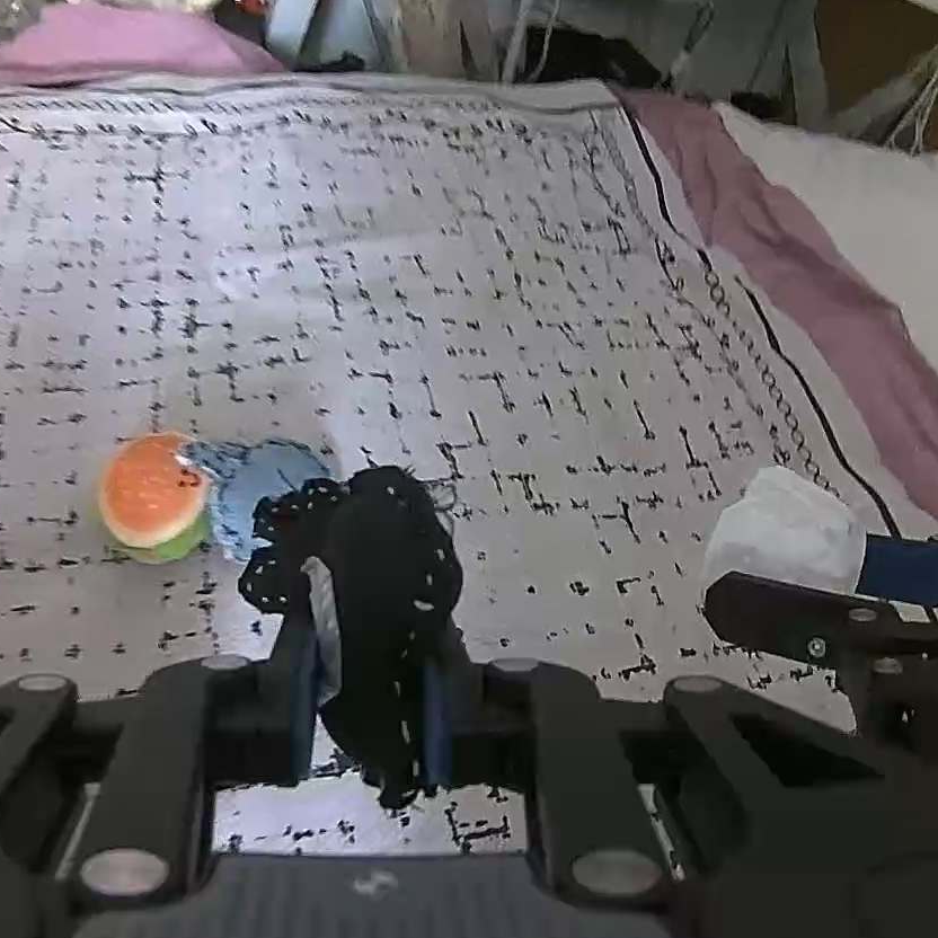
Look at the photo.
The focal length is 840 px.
Question: Facing the camera, which way do I nudge the black plush toy so it gets nearer the burger plush, my right or left?
Answer: right

Question: To move the black plush toy onto the spot of the burger plush by the shortest path, which way does it go in the image, right or left?
Answer: left

Question: If they were matching objects, which would take up more pixels in this wrist-camera shot, the burger plush or the black plush toy?
Answer: the black plush toy

Question: A robot reported the black plush toy as the less distant object compared with the burger plush. Was that report accurate?
Answer: yes

